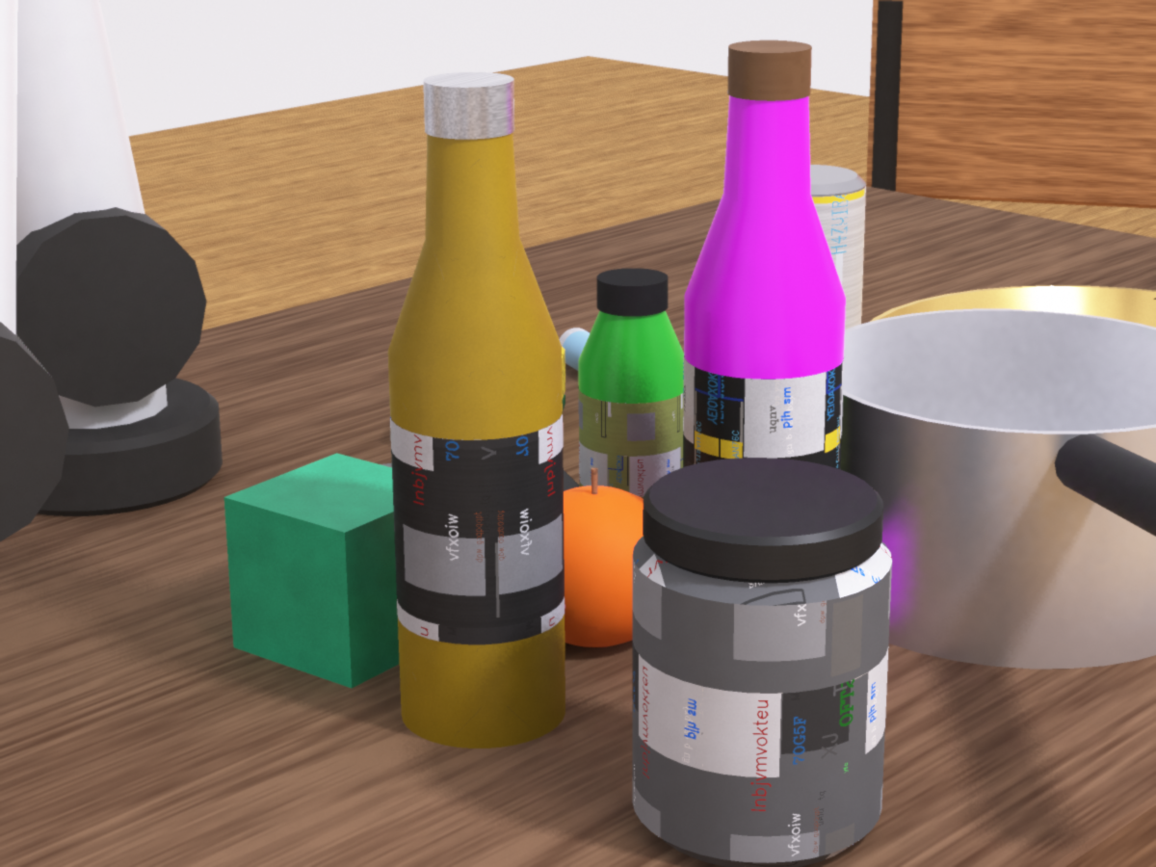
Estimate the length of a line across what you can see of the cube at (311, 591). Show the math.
Real span ≈ 8.6 cm
Edges: (307, 465), (315, 675)
Span in the image = √((315 − 307)² + (675 − 465)²) = 210 px
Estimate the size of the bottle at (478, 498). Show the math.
Real span ≈ 23.5 cm
Edges: (467, 72), (485, 748)
Span in the image = √((485 − 467)² + (748 − 72)²) = 676 px
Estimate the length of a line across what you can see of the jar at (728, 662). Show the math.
Real span ≈ 8.0 cm
Edges: (632, 662), (887, 662)
Span in the image = 887 − 632 = 255 px
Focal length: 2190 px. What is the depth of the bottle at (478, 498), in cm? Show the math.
Depth = focal length × real span ÷ span in the image = 2190 × 23.5 ÷ 676 = 76.1 cm
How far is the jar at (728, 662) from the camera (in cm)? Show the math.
Depth = focal length × real span ÷ span in the image = 2190 × 8.0 ÷ 255 = 68.7 cm
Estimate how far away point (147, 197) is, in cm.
527.0
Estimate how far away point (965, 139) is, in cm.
248.1
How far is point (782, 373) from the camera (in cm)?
79.7
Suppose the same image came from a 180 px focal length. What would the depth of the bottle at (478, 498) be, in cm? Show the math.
Depth = focal length × real span ÷ span in the image = 180 × 23.5 ÷ 676 = 6.3 cm
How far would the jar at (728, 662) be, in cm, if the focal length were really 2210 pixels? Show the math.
Depth = focal length × real span ÷ span in the image = 2210 × 8.0 ÷ 255 = 69.3 cm
